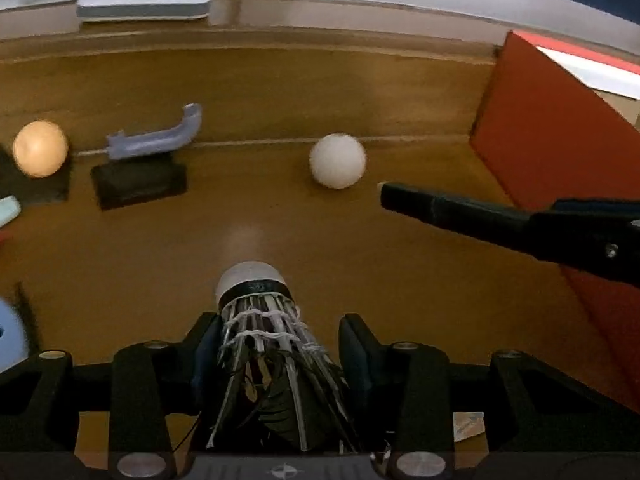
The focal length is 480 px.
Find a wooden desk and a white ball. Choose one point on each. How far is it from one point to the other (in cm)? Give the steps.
Wooden desk: at (209, 221), depth ≈ 31.0 cm
White ball: at (336, 160), depth ≈ 33.0 cm
Gap across the image ≈ 9.6 cm
Depth gap = 33.0 - 31.0 = 2.0 cm
Straight-line distance = √(gap across the image² + depth gap²) = √(9.6² + 2.0²) = 9.8 cm
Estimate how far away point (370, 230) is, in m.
0.323
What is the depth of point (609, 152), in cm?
26.4
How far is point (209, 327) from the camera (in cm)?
13.0
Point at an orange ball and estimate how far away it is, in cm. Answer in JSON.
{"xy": [40, 148], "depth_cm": 29.3}
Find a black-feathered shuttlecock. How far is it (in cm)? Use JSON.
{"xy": [252, 284], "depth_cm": 15.6}
